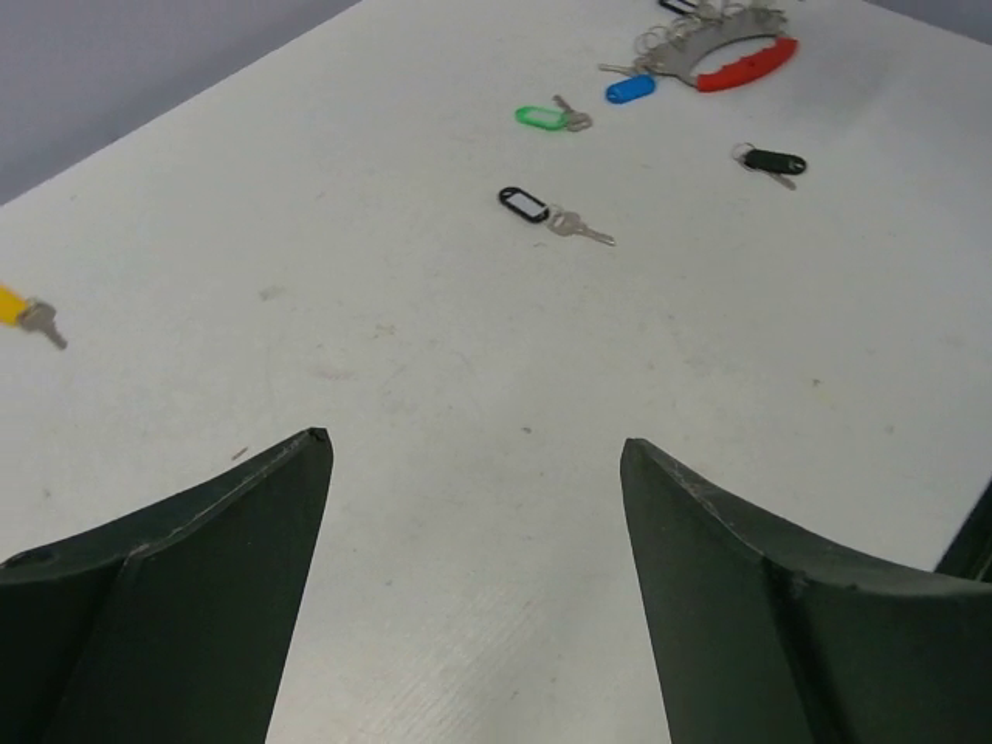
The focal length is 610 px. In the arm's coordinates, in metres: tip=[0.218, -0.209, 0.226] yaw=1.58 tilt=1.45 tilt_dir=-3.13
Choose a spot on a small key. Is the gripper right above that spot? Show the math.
Small key: pixel (566, 223)
Going straight down, the gripper lands at: (508, 620)
Offset right in the image ≈ 0.046 m
Offset up in the image ≈ 0.289 m
Image right, in the arm's axes = (cos(yaw), sin(yaw)) = (cos(1.58), sin(1.58)) = (-0.009, 1.000)
Image up, in the arm's axes = (-sin(yaw), cos(yaw)) = (-1.000, -0.009)
Move = offset right × image right + offset up × image up = 0.046 × (-0.009, 1.000) + 0.289 × (-1.000, -0.009) = (-0.289, 0.043) m
Goal = tip + move = (0.218, -0.209) + (-0.289, 0.043) = (-0.071, -0.166) m
Length of the move = √((-0.289)² + 0.043²) = 0.292 m
Lined up (within 0.02 m)? 0.292 ≥ 0.02, so no
